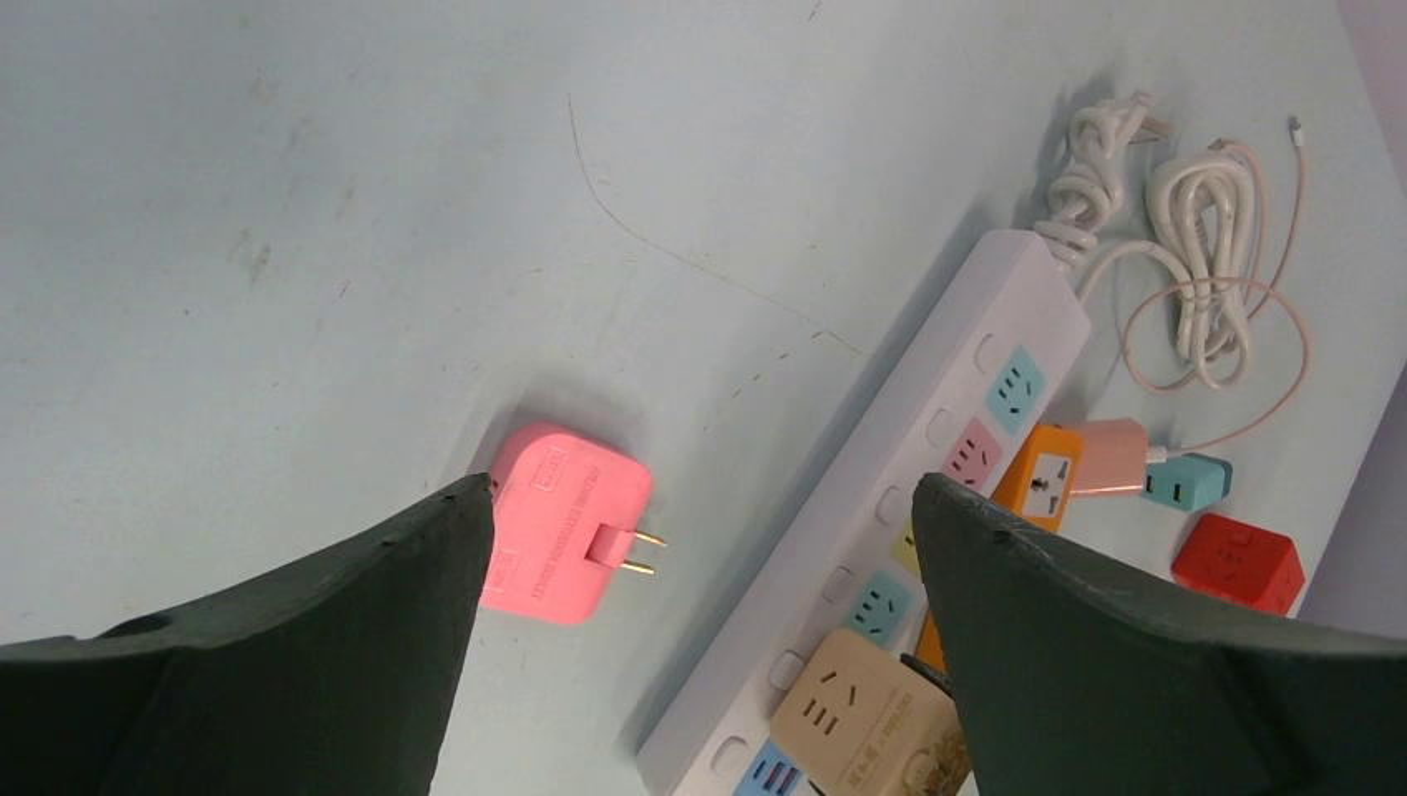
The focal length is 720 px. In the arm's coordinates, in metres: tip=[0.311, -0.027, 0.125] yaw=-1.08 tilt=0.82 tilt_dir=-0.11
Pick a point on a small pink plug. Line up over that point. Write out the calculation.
Small pink plug: at (564, 523)
Going straight down, the gripper lands at: (527, 390)
Gap right in the picture ≈ 0.005 m
Gap up in the picture ≈ -0.045 m
Picture right, in the arm's axes = (cos(yaw), sin(yaw)) = (cos(-1.08), sin(-1.08)) = (0.471, -0.882)
Picture up, in the arm's axes = (-sin(yaw), cos(yaw)) = (0.882, 0.471)
Move = gap right * picture right + gap up * picture up = 0.005 * (0.471, -0.882) + (-0.045) * (0.882, 0.471) = (-0.037, -0.026) m
Target = tip + move = (0.311, -0.027) + (-0.037, -0.026) = (0.274, -0.053) m
Distance to move = sqrt((-0.037)^2 + (-0.026)^2) = 0.045 m
Lined up to begin with (within 0.02 m)? 0.045 >= 0.02, so no
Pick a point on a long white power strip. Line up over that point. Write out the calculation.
Long white power strip: at (931, 448)
Going straight down, the gripper lands at: (527, 390)
Gap right in the picture ≈ 0.172 m
Gap up in the picture ≈ -0.041 m
Picture right, in the arm's axes = (cos(yaw), sin(yaw)) = (cos(-1.08), sin(-1.08)) = (0.471, -0.882)
Picture up, in the arm's axes = (-sin(yaw), cos(yaw)) = (0.882, 0.471)
Move = gap right * picture right + gap up * picture up = 0.172 * (0.471, -0.882) + (-0.041) * (0.882, 0.471) = (0.045, -0.171) m
Target = tip + move = (0.311, -0.027) + (0.045, -0.171) = (0.356, -0.198) m
Distance to move = sqrt(0.045^2 + (-0.171)^2) = 0.177 m
Lined up to begin with (within 0.02 m)? 0.177 >= 0.02, so no
